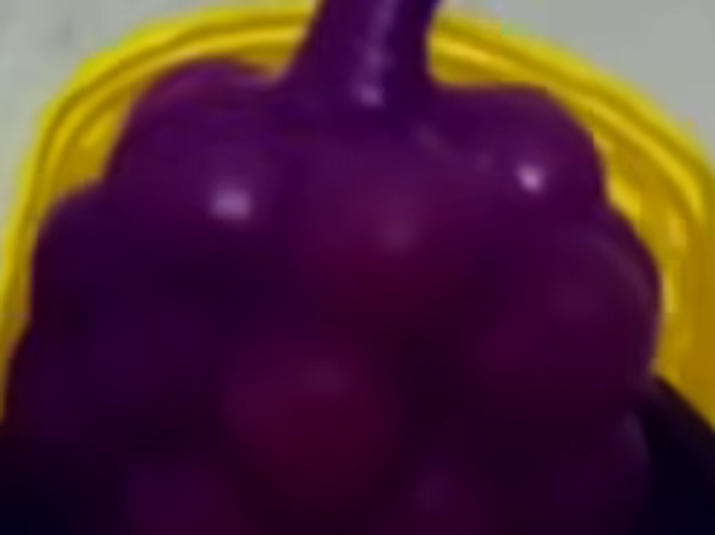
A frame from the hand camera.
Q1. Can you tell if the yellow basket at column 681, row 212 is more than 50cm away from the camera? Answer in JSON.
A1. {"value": false}

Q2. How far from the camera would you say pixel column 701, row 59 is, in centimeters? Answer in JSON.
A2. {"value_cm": 40.7}

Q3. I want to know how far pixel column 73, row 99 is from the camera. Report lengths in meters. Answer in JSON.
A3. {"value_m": 0.264}

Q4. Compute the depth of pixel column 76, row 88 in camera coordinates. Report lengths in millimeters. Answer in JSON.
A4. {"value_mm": 262}

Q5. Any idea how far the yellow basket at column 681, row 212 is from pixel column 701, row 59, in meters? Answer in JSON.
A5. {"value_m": 0.142}

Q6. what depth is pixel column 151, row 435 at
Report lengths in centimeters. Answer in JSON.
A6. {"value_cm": 9.2}

